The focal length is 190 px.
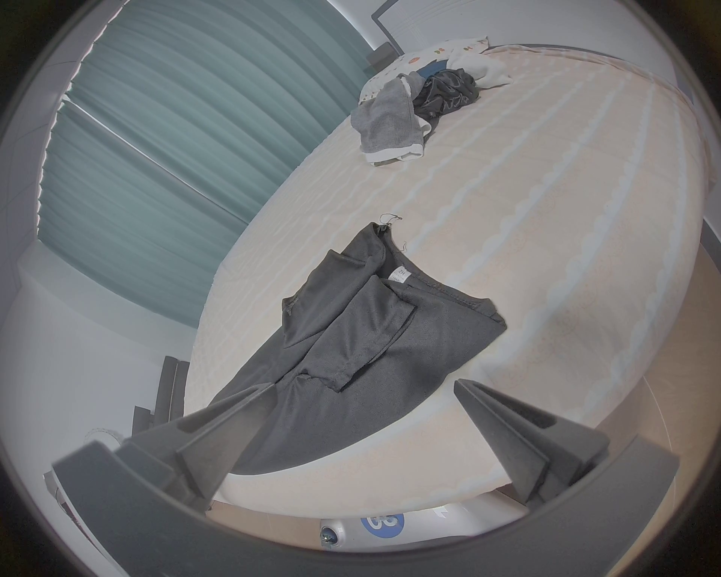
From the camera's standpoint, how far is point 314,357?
230mm

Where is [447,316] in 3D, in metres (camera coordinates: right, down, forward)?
(0.075, 0.024, 0.158)

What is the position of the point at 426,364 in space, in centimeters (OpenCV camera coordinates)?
(5.5, 6.4, 15.3)

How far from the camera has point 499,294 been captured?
0.146 m

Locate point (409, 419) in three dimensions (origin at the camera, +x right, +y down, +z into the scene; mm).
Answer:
(42, 113, 146)

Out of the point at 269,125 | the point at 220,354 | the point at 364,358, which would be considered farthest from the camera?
the point at 269,125

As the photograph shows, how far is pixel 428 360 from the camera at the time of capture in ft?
0.504

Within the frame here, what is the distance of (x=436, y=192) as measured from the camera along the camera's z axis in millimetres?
243

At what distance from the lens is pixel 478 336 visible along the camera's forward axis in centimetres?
13.6

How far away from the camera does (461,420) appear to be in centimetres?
12.3

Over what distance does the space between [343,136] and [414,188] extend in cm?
70.1

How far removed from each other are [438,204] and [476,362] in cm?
19.2

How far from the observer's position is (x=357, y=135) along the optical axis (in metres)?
0.591

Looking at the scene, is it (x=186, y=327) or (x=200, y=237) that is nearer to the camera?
(x=200, y=237)

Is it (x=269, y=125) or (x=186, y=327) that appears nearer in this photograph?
(x=269, y=125)

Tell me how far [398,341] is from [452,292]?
68 mm

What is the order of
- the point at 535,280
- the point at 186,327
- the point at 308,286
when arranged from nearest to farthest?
the point at 535,280 → the point at 308,286 → the point at 186,327

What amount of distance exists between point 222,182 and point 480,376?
1.821 m

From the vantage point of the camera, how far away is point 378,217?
11.65 inches

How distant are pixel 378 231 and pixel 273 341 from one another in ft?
0.841

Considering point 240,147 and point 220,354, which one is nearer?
point 220,354

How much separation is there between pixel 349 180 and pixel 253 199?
4.444ft

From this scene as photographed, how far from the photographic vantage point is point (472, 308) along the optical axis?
0.510ft
